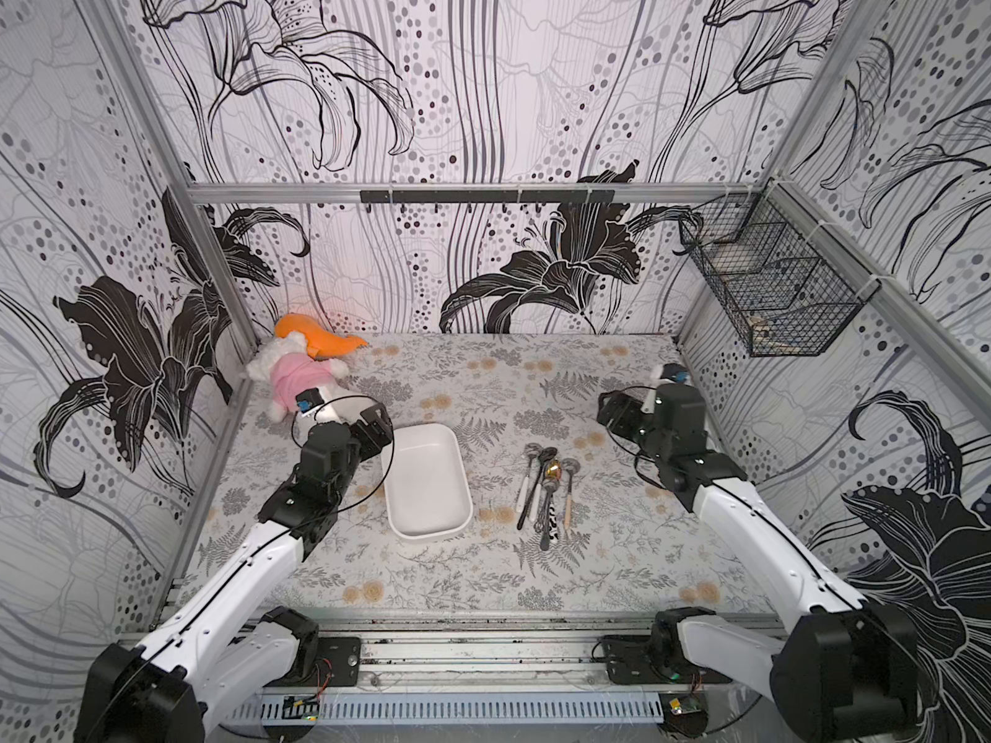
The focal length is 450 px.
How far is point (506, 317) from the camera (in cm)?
123.5
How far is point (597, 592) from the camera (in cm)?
82.8
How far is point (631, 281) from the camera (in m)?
1.145
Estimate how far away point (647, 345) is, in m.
1.230
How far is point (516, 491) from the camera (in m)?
0.949
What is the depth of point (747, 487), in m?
0.559
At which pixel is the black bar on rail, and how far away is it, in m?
(386, 196), 0.927 m
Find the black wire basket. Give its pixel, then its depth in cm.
(779, 277), 90.0 cm
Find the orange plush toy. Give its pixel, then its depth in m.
(320, 341), 1.174 m
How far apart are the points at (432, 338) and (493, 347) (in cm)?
17.0
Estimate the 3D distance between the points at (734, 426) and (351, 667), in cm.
97.0
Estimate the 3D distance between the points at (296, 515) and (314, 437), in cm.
10.0
